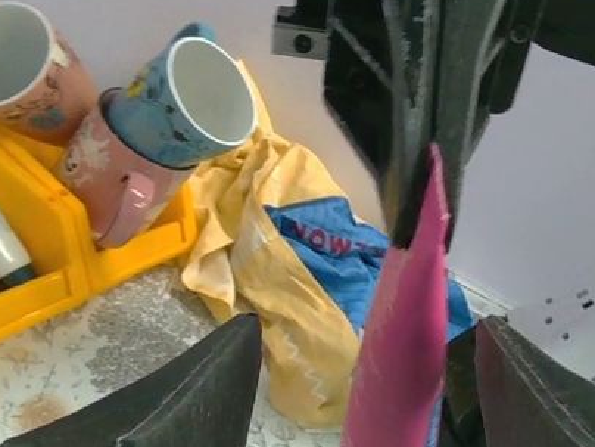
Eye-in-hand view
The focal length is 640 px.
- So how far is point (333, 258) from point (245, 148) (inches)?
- I get 5.5 in.
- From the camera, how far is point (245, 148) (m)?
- The camera is 0.634 m from point (245, 148).
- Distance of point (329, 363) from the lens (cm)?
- Approximately 52.6 cm.
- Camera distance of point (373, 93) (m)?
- Maybe 0.182 m.
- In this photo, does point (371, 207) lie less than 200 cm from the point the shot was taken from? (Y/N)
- Y
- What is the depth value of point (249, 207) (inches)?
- 22.6 in, roughly.
